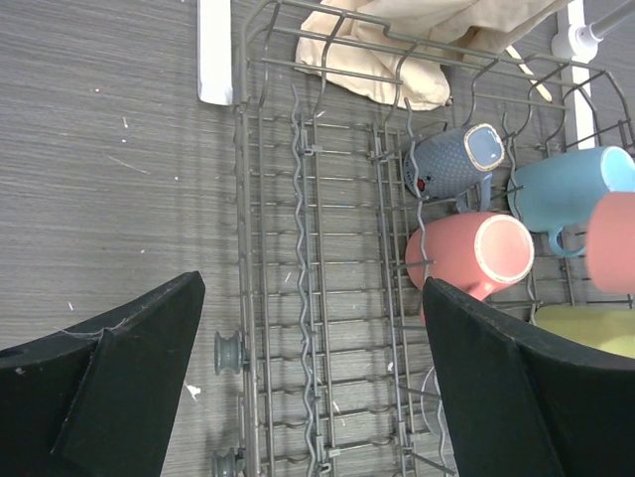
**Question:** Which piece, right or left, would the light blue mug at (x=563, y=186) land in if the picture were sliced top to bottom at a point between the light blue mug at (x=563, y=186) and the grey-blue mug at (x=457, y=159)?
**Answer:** Right

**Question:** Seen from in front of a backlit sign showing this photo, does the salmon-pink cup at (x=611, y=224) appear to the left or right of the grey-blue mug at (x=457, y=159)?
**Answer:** Right

